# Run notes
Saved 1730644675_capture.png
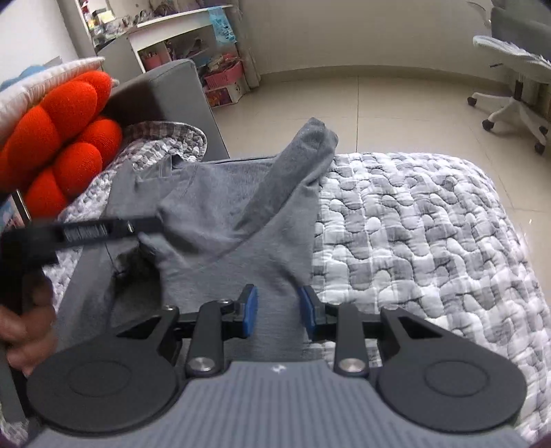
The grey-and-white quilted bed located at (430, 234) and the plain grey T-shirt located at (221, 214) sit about 187 millimeters from each other.
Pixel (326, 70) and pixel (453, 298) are 1973 millimeters apart.
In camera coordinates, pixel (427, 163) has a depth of 247 millimeters.
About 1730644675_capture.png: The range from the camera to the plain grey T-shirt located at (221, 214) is 236 millimeters.
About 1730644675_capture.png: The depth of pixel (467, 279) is 149 millimeters.
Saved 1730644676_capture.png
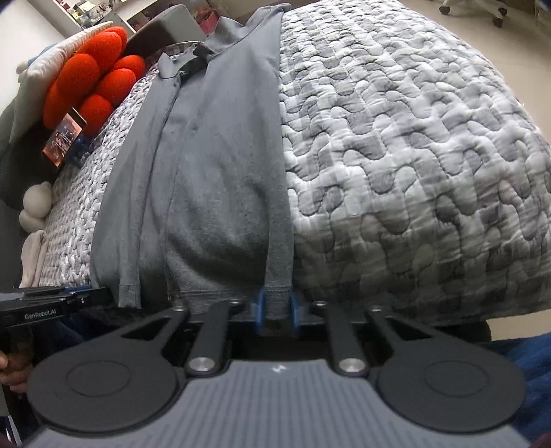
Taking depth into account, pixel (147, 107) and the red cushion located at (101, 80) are 396 millimeters apart.
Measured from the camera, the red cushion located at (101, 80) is 519 millimeters away.
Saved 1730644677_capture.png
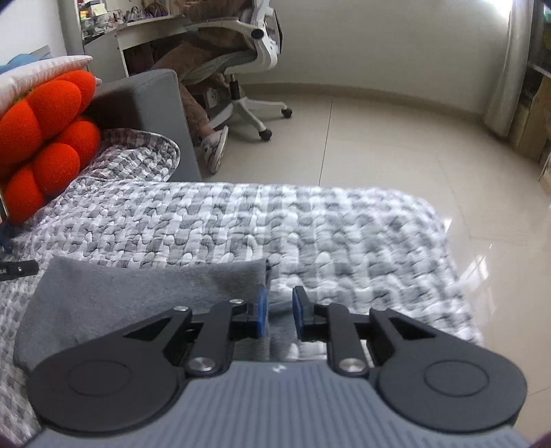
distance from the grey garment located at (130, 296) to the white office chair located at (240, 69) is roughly 1167 millimeters
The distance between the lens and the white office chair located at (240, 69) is 1031 millimeters.
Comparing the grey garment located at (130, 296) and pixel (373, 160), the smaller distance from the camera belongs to the grey garment located at (130, 296).
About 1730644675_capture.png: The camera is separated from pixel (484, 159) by 795 millimeters.
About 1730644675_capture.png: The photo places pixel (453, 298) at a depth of 144 millimeters.
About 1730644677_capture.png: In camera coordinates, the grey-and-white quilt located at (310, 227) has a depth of 280 millimeters.
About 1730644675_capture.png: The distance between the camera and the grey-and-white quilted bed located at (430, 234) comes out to 182 millimeters.
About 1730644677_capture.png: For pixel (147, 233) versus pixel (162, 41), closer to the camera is pixel (147, 233).
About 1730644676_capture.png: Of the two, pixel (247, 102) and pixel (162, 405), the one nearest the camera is pixel (162, 405).
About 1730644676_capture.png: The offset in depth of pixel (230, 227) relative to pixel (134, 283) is -30 millimeters.
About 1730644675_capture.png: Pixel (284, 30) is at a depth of 1472 millimeters.
